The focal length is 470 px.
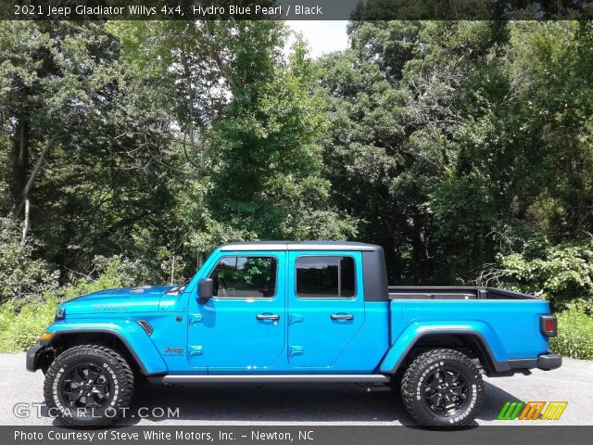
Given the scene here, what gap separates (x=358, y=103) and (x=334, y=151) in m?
2.10

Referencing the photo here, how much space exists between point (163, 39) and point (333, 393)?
10.7 meters

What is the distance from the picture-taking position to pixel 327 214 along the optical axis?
700 inches

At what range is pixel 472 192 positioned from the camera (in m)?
13.3

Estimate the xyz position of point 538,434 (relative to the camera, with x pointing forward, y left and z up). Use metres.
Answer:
(4.49, -2.29, -2.00)

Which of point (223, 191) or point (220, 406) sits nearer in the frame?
point (220, 406)

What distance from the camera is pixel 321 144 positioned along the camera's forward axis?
17.7 meters

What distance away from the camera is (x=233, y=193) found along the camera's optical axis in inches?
529

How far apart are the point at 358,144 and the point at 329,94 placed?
2.65 metres

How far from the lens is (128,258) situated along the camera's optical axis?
17.7 metres

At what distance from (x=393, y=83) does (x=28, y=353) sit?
17.5 meters

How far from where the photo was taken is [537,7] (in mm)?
13352

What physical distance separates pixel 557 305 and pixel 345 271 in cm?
848

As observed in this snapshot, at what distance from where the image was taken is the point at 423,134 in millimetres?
16375

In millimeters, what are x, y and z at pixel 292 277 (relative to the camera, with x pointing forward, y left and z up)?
(4812, 42, -559)

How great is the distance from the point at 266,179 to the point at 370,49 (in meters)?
9.42

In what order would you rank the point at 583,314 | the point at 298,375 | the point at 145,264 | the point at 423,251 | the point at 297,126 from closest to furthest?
1. the point at 298,375
2. the point at 583,314
3. the point at 297,126
4. the point at 145,264
5. the point at 423,251

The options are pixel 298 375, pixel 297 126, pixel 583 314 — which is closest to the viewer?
pixel 298 375

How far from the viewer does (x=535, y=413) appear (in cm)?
505

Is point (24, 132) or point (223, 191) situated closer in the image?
point (223, 191)

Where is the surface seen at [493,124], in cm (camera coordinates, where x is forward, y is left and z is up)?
(1257, -521, 259)

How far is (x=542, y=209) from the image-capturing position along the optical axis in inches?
578

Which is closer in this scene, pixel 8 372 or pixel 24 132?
pixel 8 372
